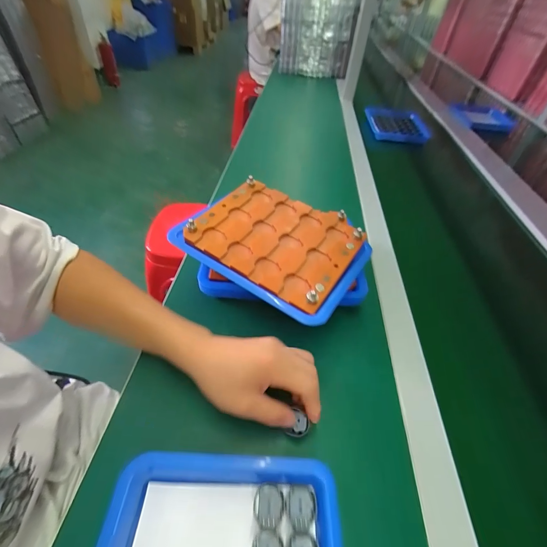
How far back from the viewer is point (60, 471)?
30.4 cm

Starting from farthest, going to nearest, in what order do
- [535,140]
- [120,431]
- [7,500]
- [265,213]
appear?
[535,140] > [265,213] > [120,431] > [7,500]

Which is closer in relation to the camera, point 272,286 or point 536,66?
point 272,286

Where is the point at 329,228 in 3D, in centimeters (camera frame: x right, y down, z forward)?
(7.3, -5.9, 38.3)

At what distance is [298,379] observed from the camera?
0.846 feet

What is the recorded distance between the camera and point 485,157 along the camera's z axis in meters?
1.127

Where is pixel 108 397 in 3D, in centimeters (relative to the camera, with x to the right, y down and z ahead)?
(-22.5, 16.9, 39.7)

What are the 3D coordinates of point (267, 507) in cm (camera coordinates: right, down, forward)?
(-0.5, 18.9, 23.6)

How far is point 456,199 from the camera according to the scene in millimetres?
1592

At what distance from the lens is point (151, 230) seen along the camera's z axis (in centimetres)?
105.3

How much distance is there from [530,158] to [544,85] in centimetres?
27.2

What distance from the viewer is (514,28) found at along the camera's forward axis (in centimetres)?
134.8

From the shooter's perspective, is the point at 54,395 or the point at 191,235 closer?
the point at 54,395

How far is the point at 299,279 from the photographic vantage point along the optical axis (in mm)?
328

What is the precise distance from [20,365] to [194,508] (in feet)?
0.628

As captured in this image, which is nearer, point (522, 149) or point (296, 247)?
point (296, 247)

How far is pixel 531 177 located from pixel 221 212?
4.270 ft

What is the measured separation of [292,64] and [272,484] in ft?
4.750

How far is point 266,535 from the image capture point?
0.743 ft

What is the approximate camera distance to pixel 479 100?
1403mm

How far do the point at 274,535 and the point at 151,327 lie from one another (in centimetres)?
20.5

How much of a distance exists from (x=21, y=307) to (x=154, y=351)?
0.134 m

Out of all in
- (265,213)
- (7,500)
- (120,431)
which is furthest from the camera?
(265,213)
